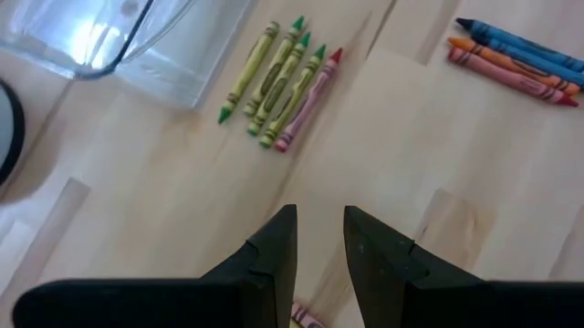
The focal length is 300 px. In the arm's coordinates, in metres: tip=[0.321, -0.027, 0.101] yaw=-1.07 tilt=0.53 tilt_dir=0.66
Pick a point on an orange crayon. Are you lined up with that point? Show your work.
Orange crayon: at (467, 45)
Where the gripper would land: (323, 218)
Error right in the picture ≈ 0.108 m
Error up in the picture ≈ 0.124 m
Picture right, in the arm's axes = (cos(yaw), sin(yaw)) = (cos(-1.07), sin(-1.07)) = (0.480, -0.877)
Picture up, in the arm's axes = (-sin(yaw), cos(yaw)) = (0.877, 0.480)
Move = error right × picture right + error up × picture up = 0.108 × (0.480, -0.877) + 0.124 × (0.877, 0.480) = (0.161, -0.035) m
Target = tip + move = (0.321, -0.027) + (0.161, -0.035) = (0.482, -0.062) m
Distance to move = √(0.161² + (-0.035)²) = 0.165 m
Lined up (within 0.02 m)? 0.165 ≥ 0.02, so no
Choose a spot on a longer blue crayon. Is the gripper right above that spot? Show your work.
Longer blue crayon: at (481, 30)
Where the gripper would land: (323, 218)
Error right in the picture ≈ 0.119 m
Error up in the picture ≈ 0.136 m
Picture right, in the arm's axes = (cos(yaw), sin(yaw)) = (cos(-1.07), sin(-1.07)) = (0.480, -0.877)
Picture up, in the arm's axes = (-sin(yaw), cos(yaw)) = (0.877, 0.480)
Move = error right × picture right + error up × picture up = 0.119 × (0.480, -0.877) + 0.136 × (0.877, 0.480) = (0.176, -0.039) m
Target = tip + move = (0.321, -0.027) + (0.176, -0.039) = (0.497, -0.066) m
Distance to move = √(0.176² + (-0.039)²) = 0.180 m
Lined up (within 0.02 m)? 0.180 ≥ 0.02, so no
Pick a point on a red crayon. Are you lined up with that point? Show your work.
Red crayon: at (514, 80)
Where the gripper would land: (323, 218)
Error right in the picture ≈ 0.137 m
Error up in the picture ≈ 0.096 m
Picture right, in the arm's axes = (cos(yaw), sin(yaw)) = (cos(-1.07), sin(-1.07)) = (0.480, -0.877)
Picture up, in the arm's axes = (-sin(yaw), cos(yaw)) = (0.877, 0.480)
Move = error right × picture right + error up × picture up = 0.137 × (0.480, -0.877) + 0.096 × (0.877, 0.480) = (0.150, -0.074) m
Target = tip + move = (0.321, -0.027) + (0.150, -0.074) = (0.471, -0.101) m
Distance to move = √(0.150² + (-0.074)²) = 0.167 m
Lined up (within 0.02 m)? 0.167 ≥ 0.02, so no
